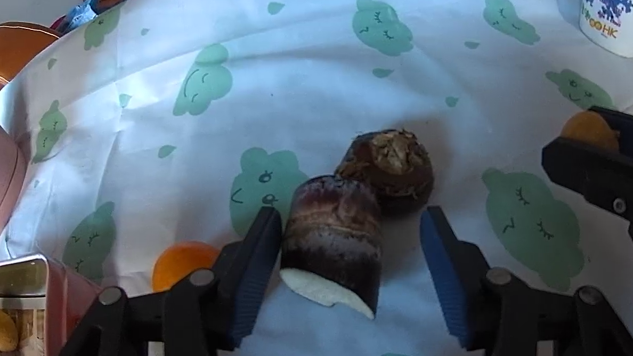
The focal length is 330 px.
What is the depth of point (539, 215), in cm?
13.4
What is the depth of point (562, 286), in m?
0.108
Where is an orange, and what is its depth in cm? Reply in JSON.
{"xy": [180, 261], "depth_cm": 10.4}
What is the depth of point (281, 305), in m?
0.119
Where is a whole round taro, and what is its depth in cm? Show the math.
Location: (390, 166)
Edges: (356, 138), (428, 198)
Span in the image = √((428 - 356)² + (198 - 138)²) = 94 px
Physical span ≈ 4.2 cm
Depth = focal length × physical span / span in the image = 330 × 4.2 / 94 = 14.7 cm
